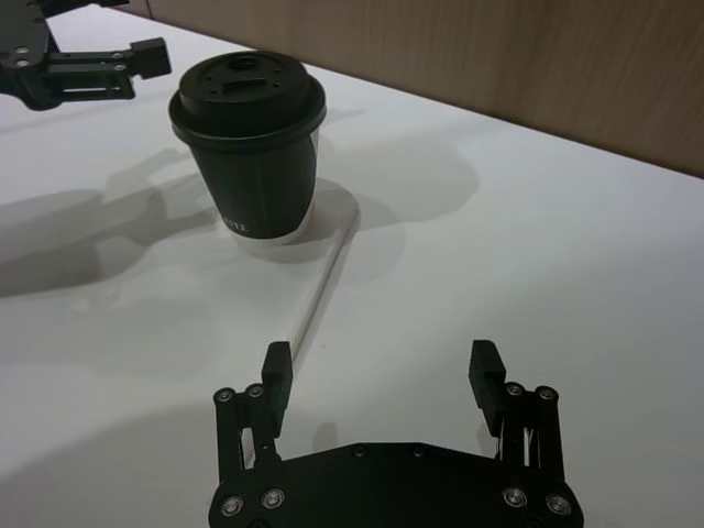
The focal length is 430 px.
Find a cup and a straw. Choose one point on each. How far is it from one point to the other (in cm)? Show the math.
Cup: at (251, 154), depth ~ 23.0 cm
Straw: at (321, 281), depth ~ 28.8 cm
Difference across the image ~ 7.7 cm
Depth difference = 28.8 - 23.0 = 5.8 cm
Total distance = sqrt(difference across the image**2 + depth difference**2) = sqrt(7.7**2 + 5.8**2) = 9.6 cm
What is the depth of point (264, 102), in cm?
22.3
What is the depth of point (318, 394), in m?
0.240
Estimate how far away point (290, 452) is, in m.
0.219
